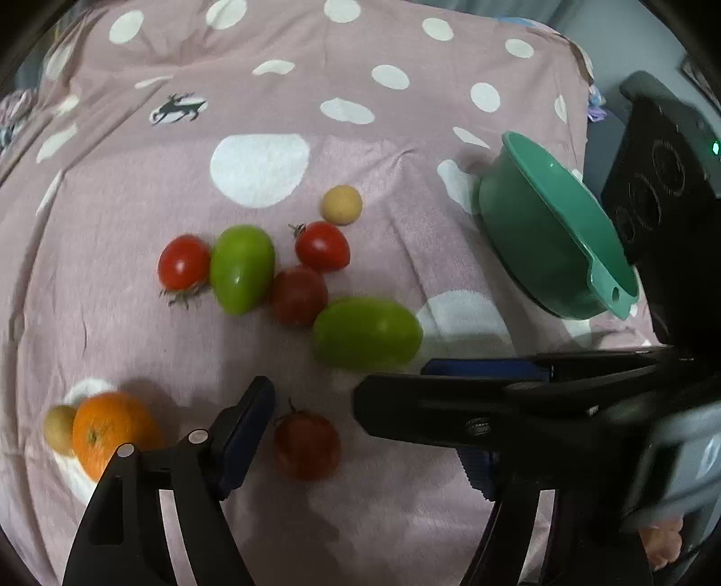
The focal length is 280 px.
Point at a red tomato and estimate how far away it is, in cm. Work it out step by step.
Pixel: (321, 244)
Edges: (295, 246), (349, 246)
Apparent span = 349 - 295 = 54 px
True span ≈ 2.9 cm
Depth = focal length * true span / apparent span = 280 * 2.9 / 54 = 15.0 cm
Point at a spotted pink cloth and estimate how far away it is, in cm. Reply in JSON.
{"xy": [198, 116], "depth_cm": 19.6}
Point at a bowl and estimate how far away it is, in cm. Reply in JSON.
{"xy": [554, 239], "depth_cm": 15.2}
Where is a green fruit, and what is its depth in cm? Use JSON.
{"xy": [244, 253], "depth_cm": 11.5}
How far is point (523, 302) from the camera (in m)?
0.200
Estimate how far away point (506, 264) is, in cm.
21.2
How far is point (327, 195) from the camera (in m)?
0.166
